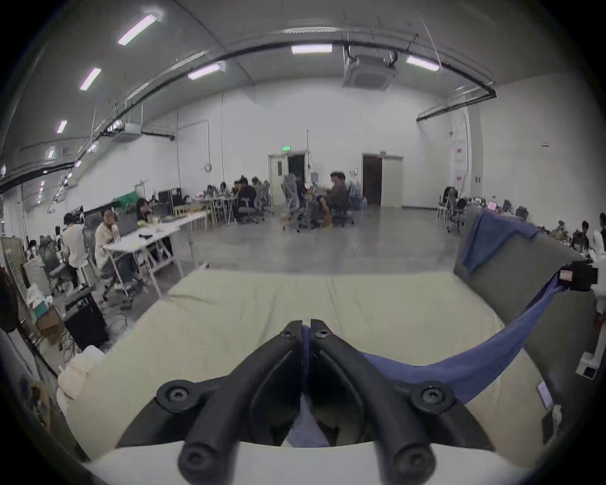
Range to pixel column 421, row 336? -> 59 cm.
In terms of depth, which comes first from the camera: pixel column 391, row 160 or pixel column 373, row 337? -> Pixel column 373, row 337.
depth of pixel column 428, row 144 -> 546 cm.
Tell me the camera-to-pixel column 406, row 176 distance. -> 609 cm.
